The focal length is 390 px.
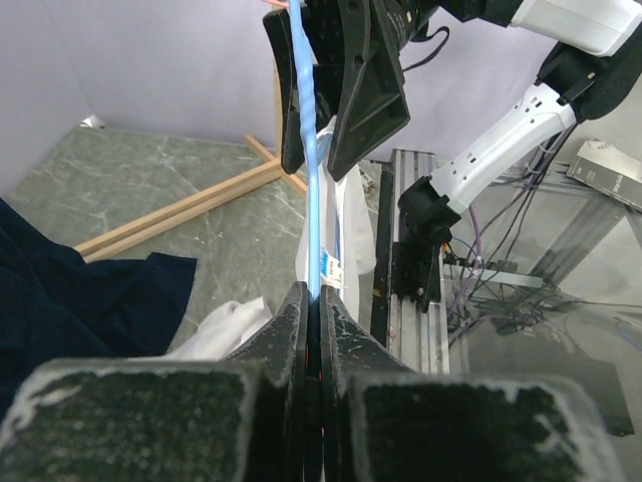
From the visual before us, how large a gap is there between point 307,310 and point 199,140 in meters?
0.84

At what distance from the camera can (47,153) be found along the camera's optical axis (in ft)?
2.70

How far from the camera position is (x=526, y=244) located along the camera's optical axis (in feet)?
3.51

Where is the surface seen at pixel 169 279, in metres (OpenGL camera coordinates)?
(-0.240, -0.057, -0.623)

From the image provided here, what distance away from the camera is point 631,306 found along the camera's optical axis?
3.064ft

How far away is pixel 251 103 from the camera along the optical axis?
2.767ft

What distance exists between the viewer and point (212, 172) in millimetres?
813

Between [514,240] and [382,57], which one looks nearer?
[382,57]

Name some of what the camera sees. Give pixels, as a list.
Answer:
- light-blue wire hanger (308,161)

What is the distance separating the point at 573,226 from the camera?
101.3 cm

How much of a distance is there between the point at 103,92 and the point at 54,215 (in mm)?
333

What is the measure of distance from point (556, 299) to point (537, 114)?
2.699ft

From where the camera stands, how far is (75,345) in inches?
20.66

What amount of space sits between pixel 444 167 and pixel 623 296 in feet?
2.52

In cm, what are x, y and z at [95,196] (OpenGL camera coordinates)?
(-43.3, 9.1, -75.2)

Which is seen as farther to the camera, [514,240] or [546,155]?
[514,240]

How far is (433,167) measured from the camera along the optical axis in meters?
0.86

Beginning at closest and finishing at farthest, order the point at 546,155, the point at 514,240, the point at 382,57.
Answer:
the point at 382,57
the point at 546,155
the point at 514,240
